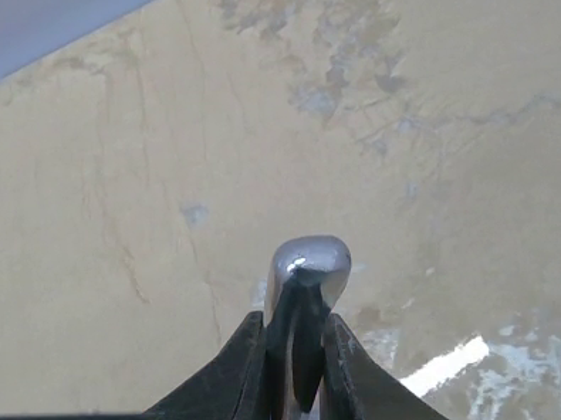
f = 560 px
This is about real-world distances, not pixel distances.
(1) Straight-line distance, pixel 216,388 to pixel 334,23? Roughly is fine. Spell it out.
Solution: fourteen inches
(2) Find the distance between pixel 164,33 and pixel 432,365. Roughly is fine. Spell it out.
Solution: twelve inches
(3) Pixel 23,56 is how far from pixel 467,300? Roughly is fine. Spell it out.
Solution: fourteen inches
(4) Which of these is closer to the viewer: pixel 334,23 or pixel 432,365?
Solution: pixel 432,365
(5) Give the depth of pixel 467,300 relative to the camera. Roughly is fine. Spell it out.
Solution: twelve inches
